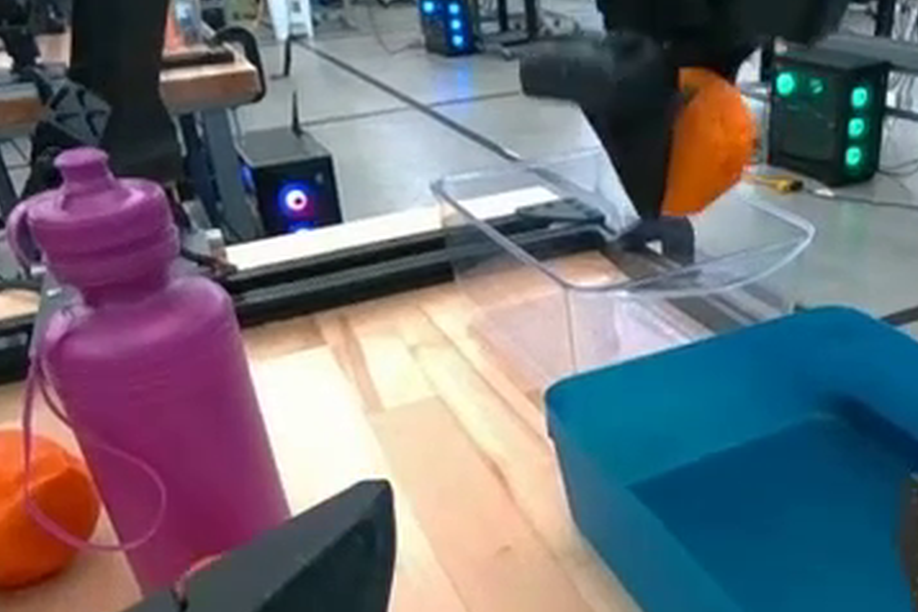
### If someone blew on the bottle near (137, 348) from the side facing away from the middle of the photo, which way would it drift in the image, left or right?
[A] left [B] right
B

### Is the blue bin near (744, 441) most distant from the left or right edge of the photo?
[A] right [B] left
B

